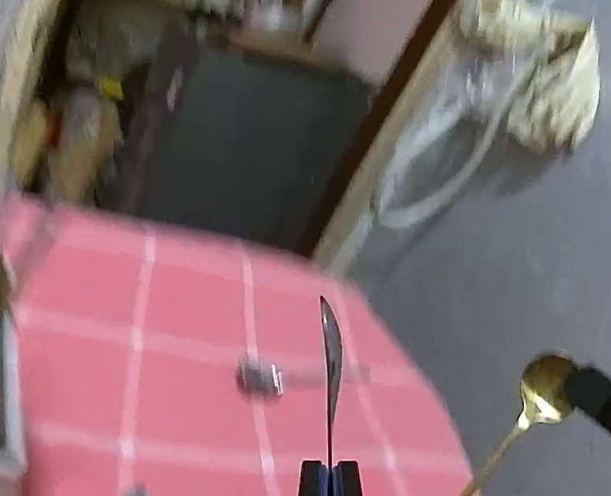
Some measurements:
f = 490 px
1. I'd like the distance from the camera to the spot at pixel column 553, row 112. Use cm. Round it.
The spot at pixel column 553, row 112 appears at a camera distance of 69 centimeters.
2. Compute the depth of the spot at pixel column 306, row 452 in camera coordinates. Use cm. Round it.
The spot at pixel column 306, row 452 is at a depth of 35 centimeters.
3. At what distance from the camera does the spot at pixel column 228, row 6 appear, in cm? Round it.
The spot at pixel column 228, row 6 is at a depth of 176 centimeters.
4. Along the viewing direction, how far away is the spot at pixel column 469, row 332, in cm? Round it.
The estimated depth of the spot at pixel column 469, row 332 from the camera is 85 centimeters.
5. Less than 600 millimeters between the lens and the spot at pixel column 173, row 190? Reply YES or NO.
NO
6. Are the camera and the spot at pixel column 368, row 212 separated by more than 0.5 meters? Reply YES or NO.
YES
